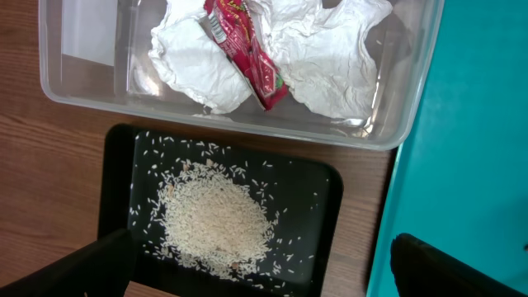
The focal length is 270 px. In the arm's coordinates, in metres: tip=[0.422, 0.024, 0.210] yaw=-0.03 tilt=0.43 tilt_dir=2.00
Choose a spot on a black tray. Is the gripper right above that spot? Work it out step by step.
Black tray: at (303, 177)
Where the gripper would land: (301, 165)
Error right in the image ≈ 0.002 m
Error up in the image ≈ -0.015 m
Image right, in the arm's axes = (cos(yaw), sin(yaw)) = (cos(-0.03), sin(-0.03)) = (1.000, -0.030)
Image up, in the arm's axes = (-sin(yaw), cos(yaw)) = (0.030, 1.000)
Move = error right · image right + error up · image up = 0.002 · (1.000, -0.030) + (-0.015) · (0.030, 1.000) = (0.002, -0.015) m
New position = tip + move = (0.422, 0.024) + (0.002, -0.015) = (0.424, 0.009) m
Distance to move = √(0.002² + (-0.015)²) = 0.015 m
Lined up (within 0.02 m)? 0.015 < 0.02, so yes
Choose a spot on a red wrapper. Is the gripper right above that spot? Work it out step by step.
Red wrapper: at (229, 19)
Where the gripper would land: (301, 165)
Error right in the image ≈ -0.072 m
Error up in the image ≈ 0.150 m
Image right, in the arm's axes = (cos(yaw), sin(yaw)) = (cos(-0.03), sin(-0.03)) = (1.000, -0.030)
Image up, in the arm's axes = (-sin(yaw), cos(yaw)) = (0.030, 1.000)
Move = error right · image right + error up · image up = -0.072 · (1.000, -0.030) + 0.150 · (0.030, 1.000) = (-0.067, 0.152) m
New position = tip + move = (0.422, 0.024) + (-0.067, 0.152) = (0.355, 0.176) m
Distance to move = √((-0.067)² + 0.152²) = 0.166 m
Lined up (within 0.02 m)? 0.166 ≥ 0.02, so no
